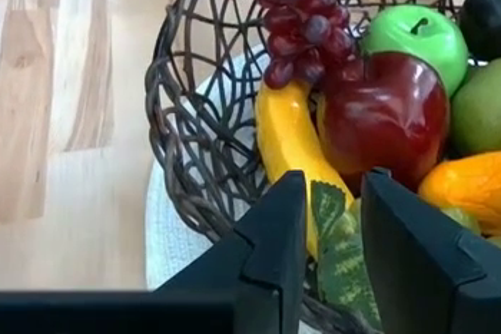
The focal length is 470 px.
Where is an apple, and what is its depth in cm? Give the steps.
Position in the image: (411, 30)
Edges: (375, 18), (467, 66)
Size in pixels = √((467 - 375)² + (66 - 18)²) = 104 px
True size ≈ 7.1 cm
Depth = focal length × true size / size in pixels = 470 × 7.1 / 104 = 32.1 cm
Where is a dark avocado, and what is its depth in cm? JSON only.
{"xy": [500, 17], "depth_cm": 31.4}
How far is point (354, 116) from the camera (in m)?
0.252
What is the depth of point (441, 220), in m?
0.078
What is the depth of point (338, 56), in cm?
27.6
